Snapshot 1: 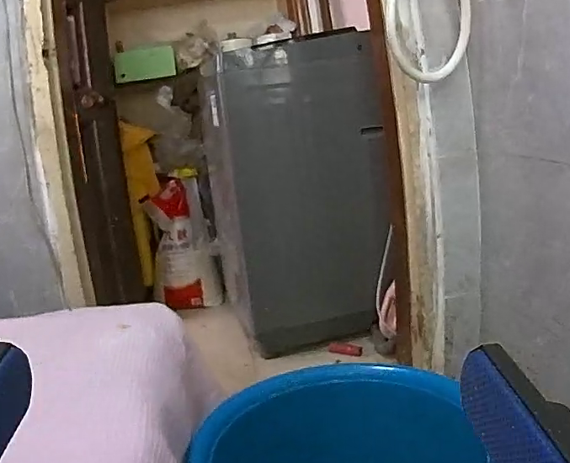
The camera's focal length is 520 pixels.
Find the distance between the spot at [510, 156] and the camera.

87.4 centimeters

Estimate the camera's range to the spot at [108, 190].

166.5 centimeters

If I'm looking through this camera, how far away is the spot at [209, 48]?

199.9 centimeters

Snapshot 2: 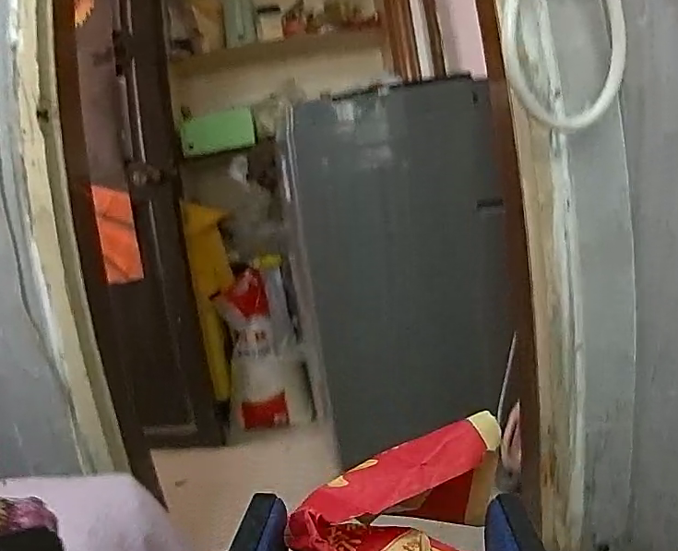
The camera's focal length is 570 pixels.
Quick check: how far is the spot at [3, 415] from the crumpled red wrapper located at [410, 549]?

84.9 centimeters

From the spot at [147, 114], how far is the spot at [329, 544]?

159.1 centimeters

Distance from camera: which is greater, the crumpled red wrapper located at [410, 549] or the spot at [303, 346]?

The spot at [303, 346]

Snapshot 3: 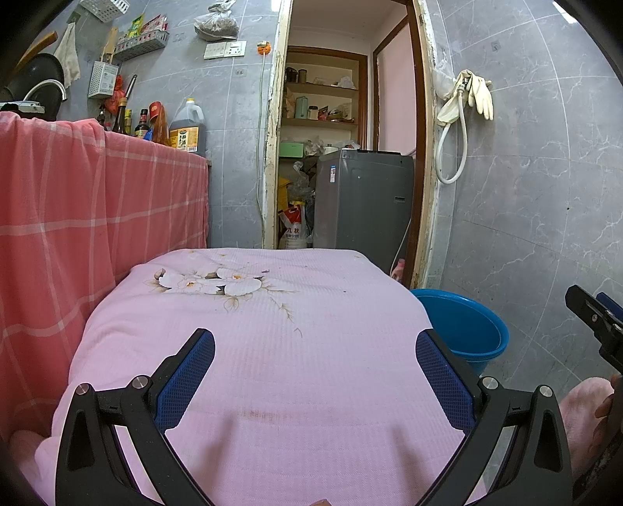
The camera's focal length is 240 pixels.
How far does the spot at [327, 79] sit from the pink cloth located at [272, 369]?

248.7 centimeters

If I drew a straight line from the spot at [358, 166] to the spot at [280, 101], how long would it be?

59.1 centimeters

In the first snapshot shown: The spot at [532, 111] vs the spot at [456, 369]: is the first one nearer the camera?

Yes

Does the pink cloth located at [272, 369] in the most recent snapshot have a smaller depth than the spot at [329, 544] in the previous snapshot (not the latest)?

No

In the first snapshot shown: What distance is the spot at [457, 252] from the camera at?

104.3 centimeters

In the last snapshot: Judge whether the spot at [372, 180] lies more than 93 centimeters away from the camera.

Yes

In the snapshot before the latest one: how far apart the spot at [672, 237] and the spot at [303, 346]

121.6 centimeters

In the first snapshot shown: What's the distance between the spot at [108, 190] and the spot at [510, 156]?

127.8 centimeters

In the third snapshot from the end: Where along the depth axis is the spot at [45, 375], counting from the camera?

37.9 centimeters

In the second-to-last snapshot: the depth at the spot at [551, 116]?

64.2 centimeters

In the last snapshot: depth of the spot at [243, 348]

19.5 centimeters

